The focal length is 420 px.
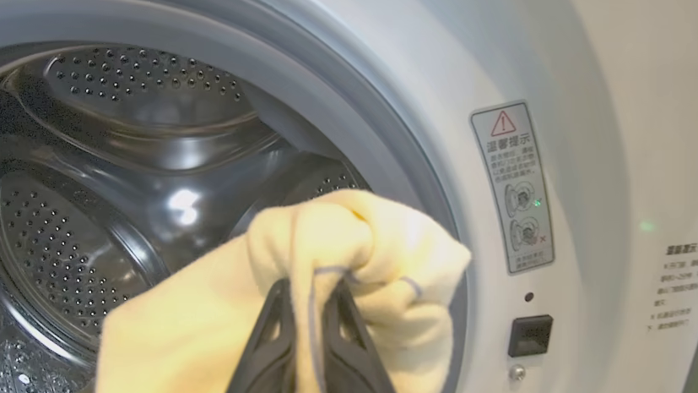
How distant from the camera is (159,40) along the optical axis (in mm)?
145

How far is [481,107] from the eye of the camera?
0.179 m

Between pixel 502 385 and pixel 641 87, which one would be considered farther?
pixel 502 385

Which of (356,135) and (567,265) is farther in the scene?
(567,265)

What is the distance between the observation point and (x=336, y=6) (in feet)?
0.507

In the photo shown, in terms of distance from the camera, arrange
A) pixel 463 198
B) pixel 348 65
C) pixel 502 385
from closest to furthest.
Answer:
1. pixel 348 65
2. pixel 463 198
3. pixel 502 385

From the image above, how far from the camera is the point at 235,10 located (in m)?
0.146

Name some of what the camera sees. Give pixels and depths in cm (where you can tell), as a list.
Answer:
- steel drum (51, 239)
- warning sticker (513, 188): 19.2 cm
- white washing machine (582, 62): 16.9 cm
- small black latch (529, 335): 21.4 cm
- clothes (177, 357)

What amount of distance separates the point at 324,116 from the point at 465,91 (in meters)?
0.059

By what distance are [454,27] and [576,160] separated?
0.079 metres

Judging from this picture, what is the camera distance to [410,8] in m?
0.161

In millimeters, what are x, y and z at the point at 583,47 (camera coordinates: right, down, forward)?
(88, -56, 167)

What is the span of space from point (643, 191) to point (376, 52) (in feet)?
0.426

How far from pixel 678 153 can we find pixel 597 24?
71 mm

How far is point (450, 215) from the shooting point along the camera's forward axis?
0.611 ft

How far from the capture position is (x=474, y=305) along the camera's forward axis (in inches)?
8.02

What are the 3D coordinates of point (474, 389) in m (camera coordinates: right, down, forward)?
(0.066, 0.102, 0.217)

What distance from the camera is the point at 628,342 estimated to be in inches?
8.17
